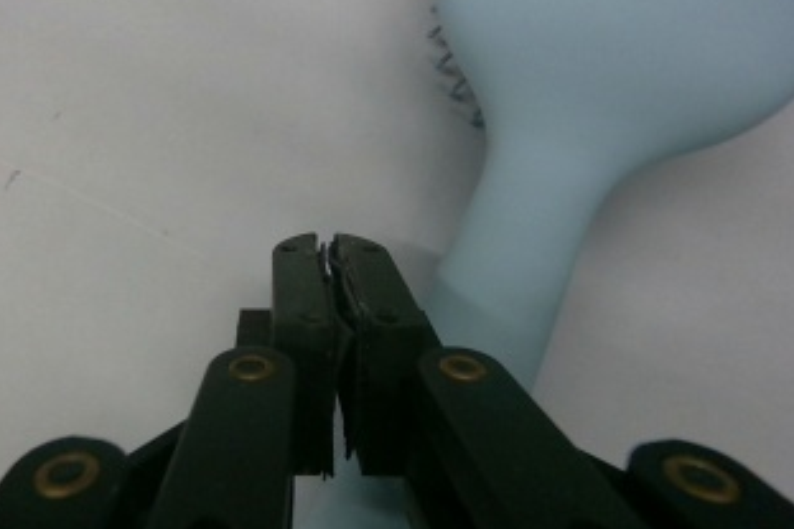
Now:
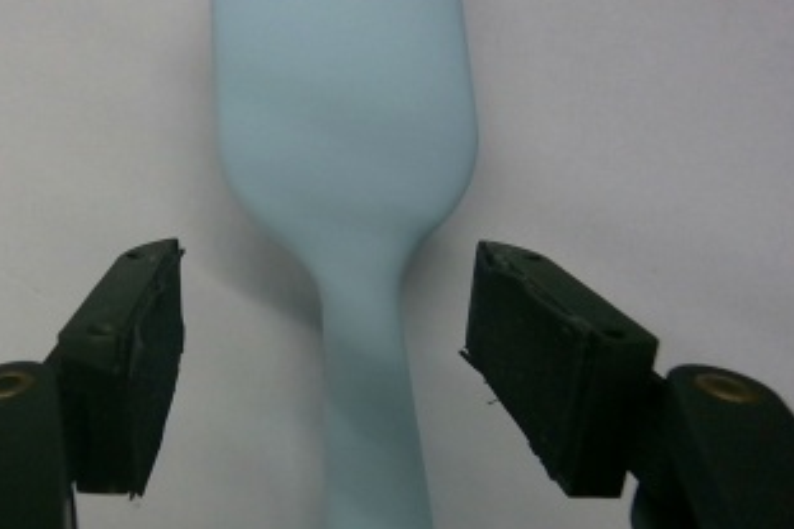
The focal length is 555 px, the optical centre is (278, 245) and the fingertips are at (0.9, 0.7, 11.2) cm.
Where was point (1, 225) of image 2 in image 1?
[111, 149]
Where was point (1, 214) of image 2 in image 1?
[110, 136]
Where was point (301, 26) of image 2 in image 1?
out of view
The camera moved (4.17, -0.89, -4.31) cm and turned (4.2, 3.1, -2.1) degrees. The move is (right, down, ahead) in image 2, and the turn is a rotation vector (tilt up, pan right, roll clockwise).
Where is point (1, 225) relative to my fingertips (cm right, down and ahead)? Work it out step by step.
Same point in image 1: (111, 149)
Lens distortion: small
Corrected for the turn = (111, 149) rotated by (-4.2, -3.1, 2.1) degrees = (83, 183)
Parallax in x = 83 - 1 = 82 px
Pixels from centre = 83 - 278 = -195 px
Depth = (focal length * move right - pixels from centre * move ahead) / parallax = (555 * 4.17 - (-195) * (-4.31)) / 82 = (2314.35 - 840.45) / 82 = 1473.9 / 82 = 18.0 cm
Right of the camera = (x - centre x) * depth / focal length = (1 - 278) * 18.0 / 555 = -9.0 cm
Down from the camera = (y - centre y) * depth / focal length = (225 - 245) * 18.0 / 555 = -0.6 cm
From the fingertips = (right, down, depth) - fingertips = (-9.0, -0.6, 18.0) - (0.9, 0.7, 11.2) = (-9.9, -1.3, 6.8) cm
Would closing now pinch that exact spot? no
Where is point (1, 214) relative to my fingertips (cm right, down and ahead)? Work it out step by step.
Same point in image 1: (110, 136)
Lens distortion: small
Corrected for the turn = (110, 136) rotated by (-4.2, -3.1, 2.1) degrees = (82, 170)
Parallax in x = 82 - 1 = 81 px
Pixels from centre = 82 - 278 = -196 px
Depth = (focal length * move right - pixels from centre * move ahead) / parallax = (555 * 4.17 - (-196) * (-4.31)) / 81 = (2314.35 - 844.76) / 81 = 1469.59 / 81 = 18.1 cm
Right of the camera = (x - centre x) * depth / focal length = (1 - 278) * 18.1 / 555 = -9.0 cm
Down from the camera = (y - centre y) * depth / focal length = (214 - 245) * 18.1 / 555 = -1.0 cm
From the fingertips = (right, down, depth) - fingertips = (-9.0, -1.0, 18.1) - (0.9, 0.7, 11.2) = (-9.9, -1.7, 6.9) cm
Would closing now pinch that exact spot? no
